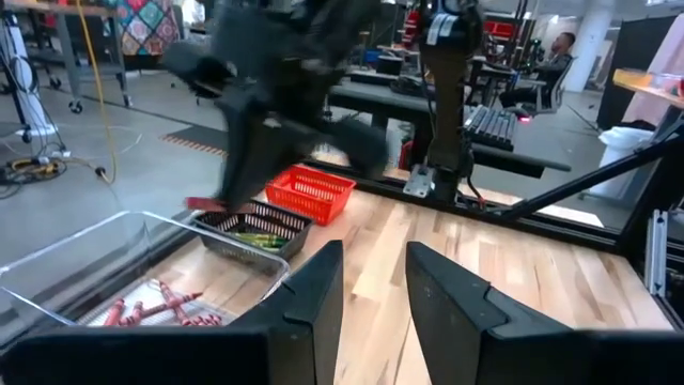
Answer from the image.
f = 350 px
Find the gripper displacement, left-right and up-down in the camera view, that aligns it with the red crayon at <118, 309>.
279 mm to the left and 209 mm down in the end effector's frame.
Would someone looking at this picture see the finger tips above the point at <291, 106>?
No.
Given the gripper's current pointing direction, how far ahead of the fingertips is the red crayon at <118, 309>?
Close to 237 mm.
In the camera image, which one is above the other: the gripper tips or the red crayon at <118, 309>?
In the camera image, the gripper tips are above the red crayon at <118, 309>.
